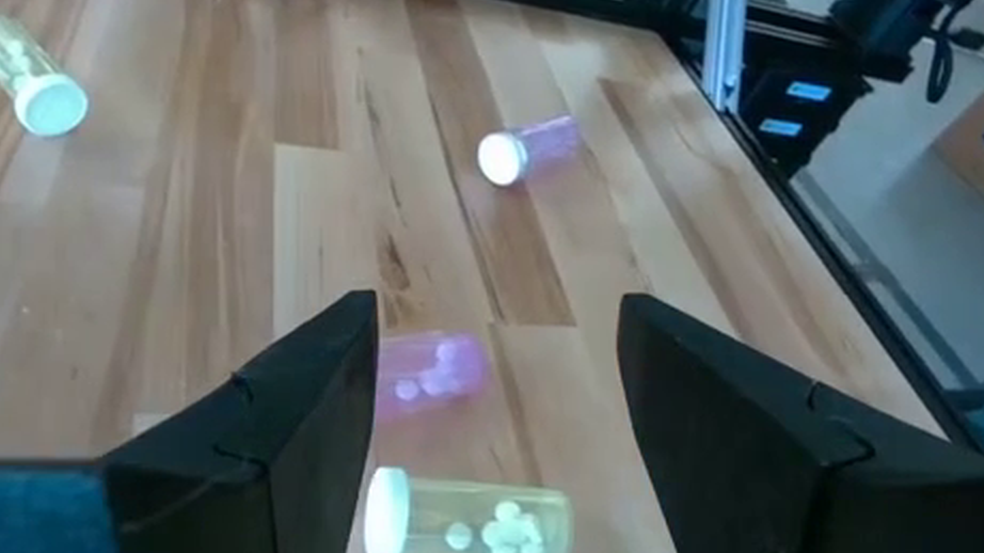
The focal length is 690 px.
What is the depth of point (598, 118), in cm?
44.1
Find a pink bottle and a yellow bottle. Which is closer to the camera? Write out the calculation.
Pink bottle: pixel (434, 366), depth ≈ 24.4 cm
Yellow bottle: pixel (466, 517), depth ≈ 21.3 cm
Compare the depths: 21.3 < 24.4
Closer to the camera: yellow bottle
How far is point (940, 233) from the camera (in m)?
2.255
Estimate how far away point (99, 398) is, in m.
0.218
